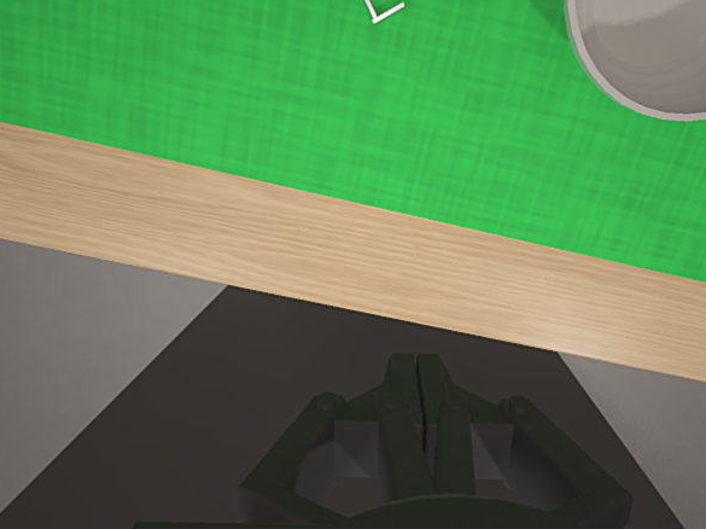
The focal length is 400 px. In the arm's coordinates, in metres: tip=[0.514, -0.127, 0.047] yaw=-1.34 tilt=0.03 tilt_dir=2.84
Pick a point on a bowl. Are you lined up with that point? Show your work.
Bowl: at (693, 0)
Where the gripper would land: (402, 249)
Gap right in the image ≈ 0.139 m
Gap up in the image ≈ 0.133 m
Image right, in the arm's axes = (cos(yaw), sin(yaw)) = (cos(-1.34), sin(-1.34)) = (0.229, -0.973)
Image up, in the arm's axes = (-sin(yaw), cos(yaw)) = (0.973, 0.229)
Move = gap right × image right + gap up × image up = 0.139 × (0.229, -0.973) + 0.133 × (0.973, 0.229) = (0.161, -0.105) m
New position = tip + move = (0.514, -0.127) + (0.161, -0.105) = (0.675, -0.232) m
Distance to move = √(0.161² + (-0.105)²) = 0.192 m
Lined up (within 0.02 m)? 0.192 ≥ 0.02, so no
